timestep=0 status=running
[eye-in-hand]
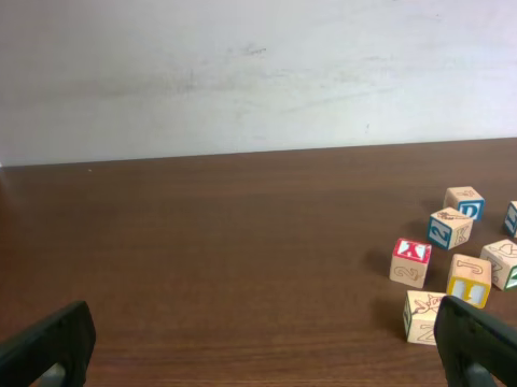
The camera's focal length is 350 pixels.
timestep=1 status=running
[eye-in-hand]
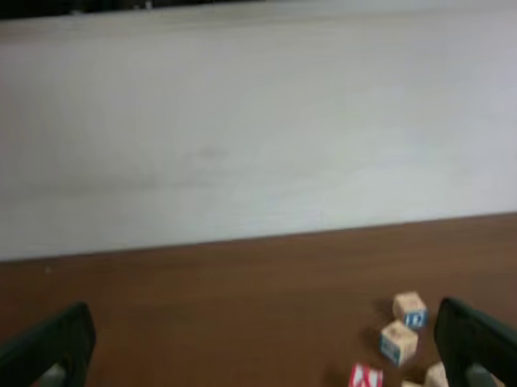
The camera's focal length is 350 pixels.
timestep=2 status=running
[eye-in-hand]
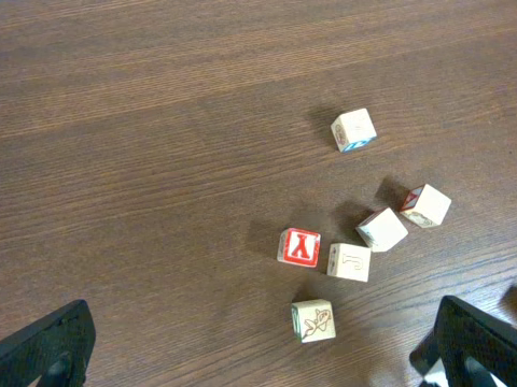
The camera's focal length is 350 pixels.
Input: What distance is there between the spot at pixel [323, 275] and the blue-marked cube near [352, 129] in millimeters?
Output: 146
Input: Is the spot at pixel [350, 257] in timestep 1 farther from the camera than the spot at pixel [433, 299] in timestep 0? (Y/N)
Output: Y
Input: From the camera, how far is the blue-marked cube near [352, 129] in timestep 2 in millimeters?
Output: 341
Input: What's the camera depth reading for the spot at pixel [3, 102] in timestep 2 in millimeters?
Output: 339
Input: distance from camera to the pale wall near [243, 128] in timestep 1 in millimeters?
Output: 561
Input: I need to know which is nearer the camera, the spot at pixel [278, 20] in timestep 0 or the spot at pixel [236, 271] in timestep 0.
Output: spot at pixel [236, 271] in timestep 0
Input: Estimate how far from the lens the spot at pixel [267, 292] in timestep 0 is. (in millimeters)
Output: 337
